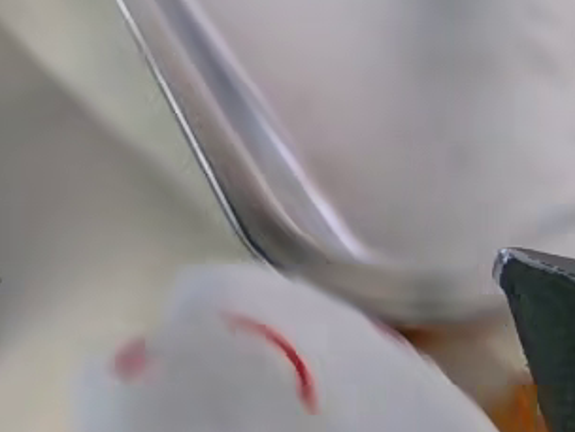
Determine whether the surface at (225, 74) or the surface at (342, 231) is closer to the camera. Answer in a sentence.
Of the surface at (225, 74) and the surface at (342, 231), nearest the camera position is the surface at (342, 231).
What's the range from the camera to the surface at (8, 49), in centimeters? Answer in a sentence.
The z-distance from the camera to the surface at (8, 49) is 27.6 centimetres.
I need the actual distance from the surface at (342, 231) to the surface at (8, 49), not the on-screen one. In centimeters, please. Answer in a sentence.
Taking depth into account, the surface at (342, 231) and the surface at (8, 49) are 16.1 centimetres apart.
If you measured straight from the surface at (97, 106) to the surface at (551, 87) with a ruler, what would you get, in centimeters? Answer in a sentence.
Going straight from the surface at (97, 106) to the surface at (551, 87) covers 14.1 centimetres.
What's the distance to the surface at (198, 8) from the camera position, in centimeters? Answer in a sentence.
Along the camera's viewing axis, the surface at (198, 8) is 27.5 centimetres out.
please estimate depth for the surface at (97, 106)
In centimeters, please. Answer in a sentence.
Looking through the camera, the surface at (97, 106) is about 24.4 centimetres away.
